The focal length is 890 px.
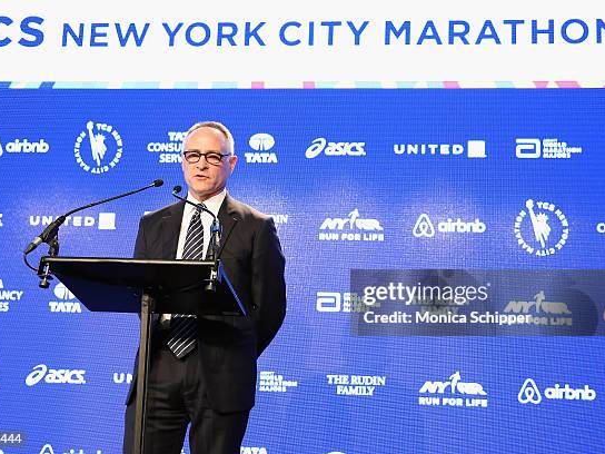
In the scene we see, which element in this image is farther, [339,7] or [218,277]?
[339,7]

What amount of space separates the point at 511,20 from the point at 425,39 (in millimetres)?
524

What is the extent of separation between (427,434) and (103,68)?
2.95 meters

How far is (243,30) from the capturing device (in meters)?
5.55

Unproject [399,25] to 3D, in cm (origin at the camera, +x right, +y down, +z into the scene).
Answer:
(59, -123, 546)

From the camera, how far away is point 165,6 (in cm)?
562

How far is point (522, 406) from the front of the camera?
4901 millimetres

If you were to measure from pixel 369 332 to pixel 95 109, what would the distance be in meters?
2.17

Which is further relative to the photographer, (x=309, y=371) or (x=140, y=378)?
(x=309, y=371)

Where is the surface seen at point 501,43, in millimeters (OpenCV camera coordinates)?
(1191, -1098, 5378)

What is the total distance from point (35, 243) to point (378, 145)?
9.41ft

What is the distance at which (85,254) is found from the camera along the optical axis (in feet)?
17.5

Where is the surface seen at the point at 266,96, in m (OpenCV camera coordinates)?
(-0.22, -0.80, 5.44)

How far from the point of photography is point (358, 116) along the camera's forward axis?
17.6ft

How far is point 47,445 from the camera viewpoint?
5.11 metres

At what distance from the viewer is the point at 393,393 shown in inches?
196

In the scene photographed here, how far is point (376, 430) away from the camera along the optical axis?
4.95 m

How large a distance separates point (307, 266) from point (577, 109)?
183 cm

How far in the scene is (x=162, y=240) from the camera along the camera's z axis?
347 cm

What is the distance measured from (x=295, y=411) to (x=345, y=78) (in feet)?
6.56
